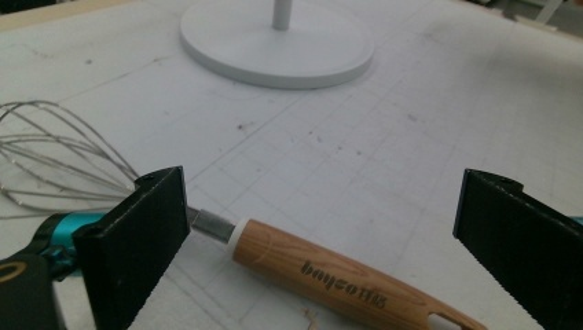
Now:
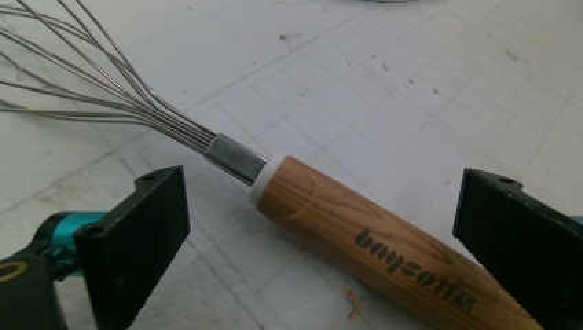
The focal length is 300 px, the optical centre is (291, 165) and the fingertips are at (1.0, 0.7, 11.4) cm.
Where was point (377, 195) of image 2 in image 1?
[320, 238]
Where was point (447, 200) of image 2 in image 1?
[372, 233]
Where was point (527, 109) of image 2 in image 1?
[426, 157]
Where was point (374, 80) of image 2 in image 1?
[312, 151]
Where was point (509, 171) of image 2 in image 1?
[416, 205]
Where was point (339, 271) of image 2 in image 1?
[298, 297]
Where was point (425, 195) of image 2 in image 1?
[355, 232]
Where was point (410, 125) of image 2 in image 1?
[341, 182]
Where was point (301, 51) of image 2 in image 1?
[255, 136]
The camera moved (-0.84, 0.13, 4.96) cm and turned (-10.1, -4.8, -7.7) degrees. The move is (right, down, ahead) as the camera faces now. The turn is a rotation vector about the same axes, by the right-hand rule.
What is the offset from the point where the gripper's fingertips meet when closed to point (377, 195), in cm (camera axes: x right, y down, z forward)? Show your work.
Same point in image 1: (320, 238)
Lens distortion: small
With the camera's turn undone = (320, 238) rotated by (10.1, 4.8, 7.7) degrees = (338, 189)
Disparity in x = 338 − 377 = -39 px
Pixels from centre = 338 − 291 = 47 px
Depth = (focal length × move right − pixels from centre × move ahead) / disparity = (300 × (-0.84) − 47 × 4.96) / (-39) = (-252 − 233.12) / (-39) = -485.12 / (-39) = 12.4 cm
Right of the camera = (x − centre x) × depth / focal length = (377 − 291) × 12.4 / 300 = 3.6 cm
Down from the camera = (y − centre y) × depth / focal length = (195 − 165) × 12.4 / 300 = 1.2 cm
Offset = (right, down, depth) − fingertips = (3.6, 1.2, 12.4) − (1.0, 0.7, 11.4) = (2.6, 0.5, 1.0) cm
Between the fingers? maybe
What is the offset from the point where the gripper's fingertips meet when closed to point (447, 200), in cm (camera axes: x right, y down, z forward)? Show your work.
Same point in image 1: (372, 233)
Lens distortion: small
With the camera's turn undone = (372, 233) rotated by (10.1, 4.8, 7.7) degrees = (391, 192)
Disparity in x = 391 − 447 = -56 px
Pixels from centre = 391 − 291 = 100 px
Depth = (focal length × move right − pixels from centre × move ahead) / disparity = (300 × (-0.84) − 100 × 4.96) / (-56) = (-252 − 496) / (-56) = -748 / (-56) = 13.4 cm
Right of the camera = (x − centre x) × depth / focal length = (447 − 291) × 13.4 / 300 = 7.0 cm
Down from the camera = (y − centre y) × depth / focal length = (200 − 165) × 13.4 / 300 = 1.6 cm
Offset = (right, down, depth) − fingertips = (7.0, 1.6, 13.4) − (1.0, 0.7, 11.4) = (6.0, 0.9, 2.0) cm
Between the fingers? no
